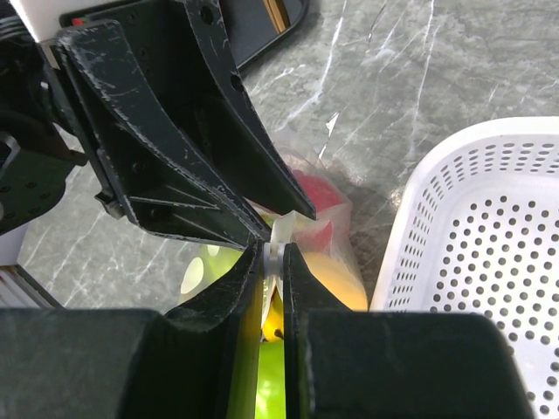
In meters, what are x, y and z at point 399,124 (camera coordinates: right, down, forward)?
(0.117, -0.086, 0.352)

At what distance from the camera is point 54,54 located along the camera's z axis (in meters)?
0.129

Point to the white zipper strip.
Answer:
(278, 237)

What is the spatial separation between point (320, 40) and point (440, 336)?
16.73 inches

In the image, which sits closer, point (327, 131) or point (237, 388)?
point (237, 388)

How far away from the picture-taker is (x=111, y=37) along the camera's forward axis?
0.416 ft

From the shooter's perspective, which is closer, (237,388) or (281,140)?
(237,388)

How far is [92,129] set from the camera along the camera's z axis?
0.507 ft

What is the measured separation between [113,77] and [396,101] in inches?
11.65

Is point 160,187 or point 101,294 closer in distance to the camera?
point 160,187

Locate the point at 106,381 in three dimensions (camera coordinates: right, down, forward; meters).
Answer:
(-0.016, 0.015, 0.030)

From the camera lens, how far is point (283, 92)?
417mm

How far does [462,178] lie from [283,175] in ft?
0.659

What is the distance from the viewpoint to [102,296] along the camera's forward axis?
52.8cm

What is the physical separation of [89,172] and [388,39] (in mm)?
499

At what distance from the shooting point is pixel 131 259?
507 mm

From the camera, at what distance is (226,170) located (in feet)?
0.640

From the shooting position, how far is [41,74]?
18.0 cm
